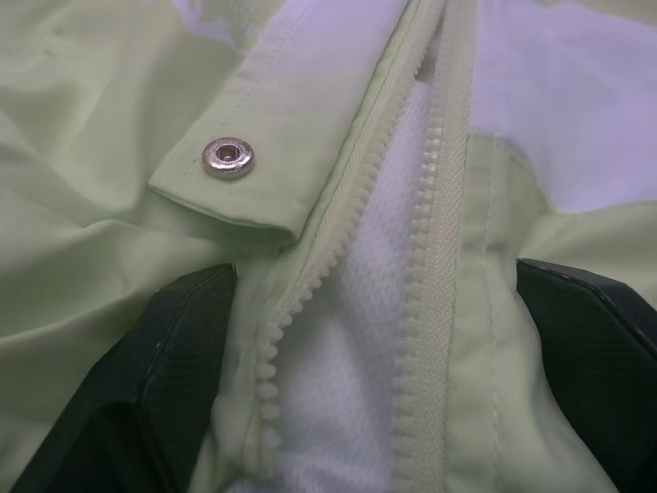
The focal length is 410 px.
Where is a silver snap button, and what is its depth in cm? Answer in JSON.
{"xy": [229, 158], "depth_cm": 9.2}
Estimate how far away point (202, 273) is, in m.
0.081
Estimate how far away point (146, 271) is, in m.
0.084
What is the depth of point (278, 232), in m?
0.088
